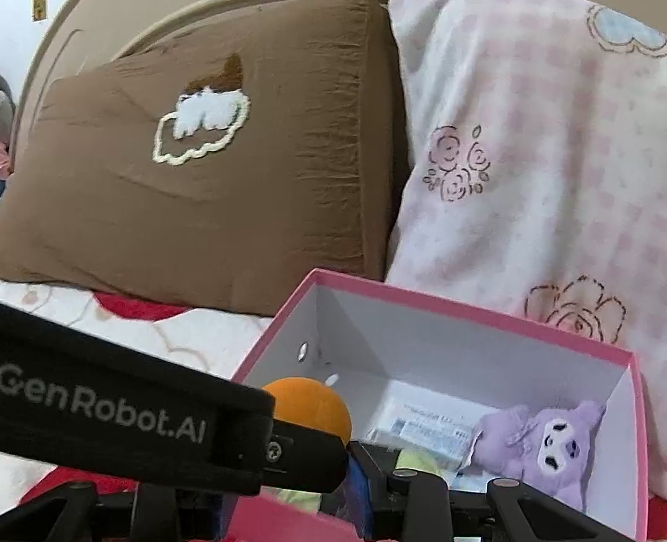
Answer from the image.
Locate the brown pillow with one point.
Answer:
199,168
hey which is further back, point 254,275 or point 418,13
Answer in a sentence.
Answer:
In terms of distance to the camera, between point 254,275 and point 418,13 the larger belongs to point 254,275.
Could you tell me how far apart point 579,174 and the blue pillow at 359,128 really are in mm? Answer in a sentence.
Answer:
There isn't a blue pillow in this view.
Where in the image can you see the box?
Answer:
477,317
